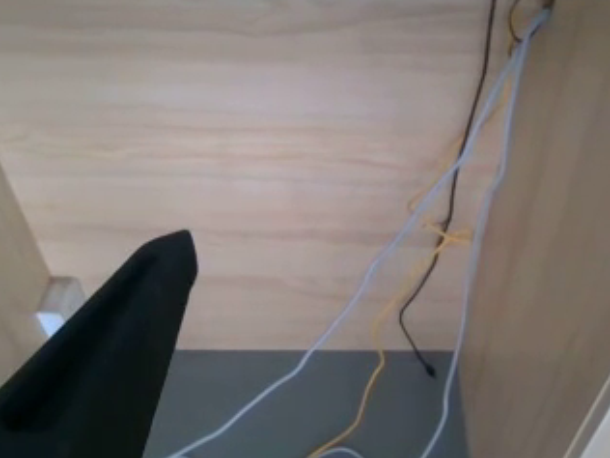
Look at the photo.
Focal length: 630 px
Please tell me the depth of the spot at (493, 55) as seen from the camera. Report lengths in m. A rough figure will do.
about 0.81m
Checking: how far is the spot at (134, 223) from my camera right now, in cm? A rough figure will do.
about 107cm
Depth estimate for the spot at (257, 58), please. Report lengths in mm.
about 862mm
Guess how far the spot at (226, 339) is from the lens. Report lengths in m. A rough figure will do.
about 1.25m
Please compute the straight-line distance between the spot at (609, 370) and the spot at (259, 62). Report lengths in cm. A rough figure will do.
about 57cm
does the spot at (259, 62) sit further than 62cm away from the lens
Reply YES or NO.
YES
